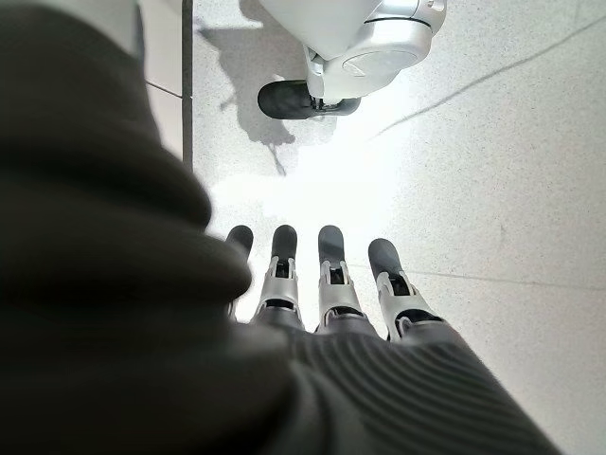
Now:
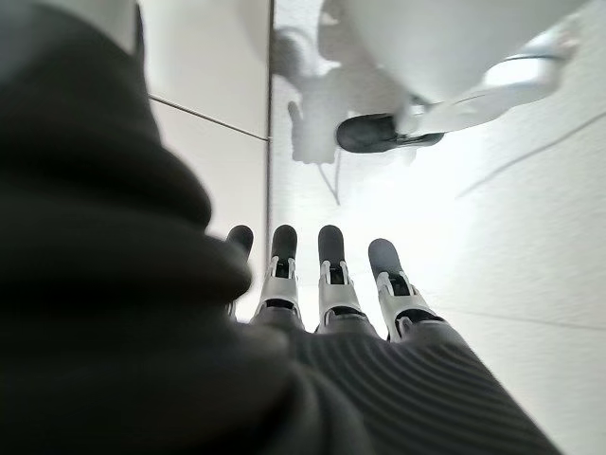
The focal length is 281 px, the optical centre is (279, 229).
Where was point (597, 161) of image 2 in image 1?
[479, 135]
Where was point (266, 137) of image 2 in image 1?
[182, 95]
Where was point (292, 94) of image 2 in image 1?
[211, 51]
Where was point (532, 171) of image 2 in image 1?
[428, 142]
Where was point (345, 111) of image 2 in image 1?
[268, 74]
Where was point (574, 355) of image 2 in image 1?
[456, 301]
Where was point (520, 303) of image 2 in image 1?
[414, 259]
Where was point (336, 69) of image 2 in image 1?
[258, 30]
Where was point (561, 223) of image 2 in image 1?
[449, 189]
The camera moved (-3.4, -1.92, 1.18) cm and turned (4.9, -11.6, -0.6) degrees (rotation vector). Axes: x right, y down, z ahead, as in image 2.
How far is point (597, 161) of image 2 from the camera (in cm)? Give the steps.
Same point in image 1: (479, 135)
Lens distortion: too large to triangulate
Depth: about 42.1 cm
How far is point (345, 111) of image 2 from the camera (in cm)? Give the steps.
Same point in image 1: (268, 74)
Lens distortion: small
With the camera's turn undone = (268, 74) rotated by (-4.9, 11.6, 0.6) degrees = (326, 102)
Shift in x = 326 - 345 = -19 px
Pixels from centre = 326 - 279 = 47 px
Depth = (focal length * move right - pixels from centre * move ahead) / shift = (281 * (-3.4) - 47 * 1.18) / (-19) = (-955.4 - 55.46) / (-19) = -1010.86 / (-19) = 53.2 cm
